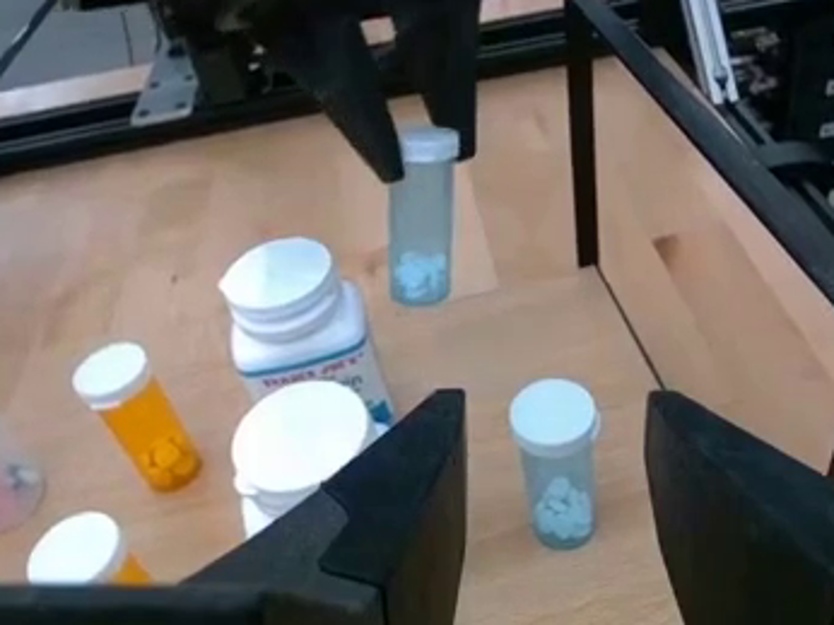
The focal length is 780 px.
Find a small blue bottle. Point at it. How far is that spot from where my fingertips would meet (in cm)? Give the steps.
Where the fingertips would meet: pixel (553, 435), depth ≈ 11.0 cm
Small blue bottle: pixel (550, 459), depth ≈ 23.7 cm
Ahead = object depth − fingertip depth = 23.7 − 11.0 = 12.7 cm
Right of the fingertips ≈ 1.1 cm
Down from the fingertips ≈ 3.0 cm
Total distance = √(ahead² + right² + down²) = √(12.7² + 1.1² + 3.0²) = 13.1 cm
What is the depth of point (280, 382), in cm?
28.0
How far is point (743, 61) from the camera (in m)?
0.69
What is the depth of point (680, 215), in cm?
24.2
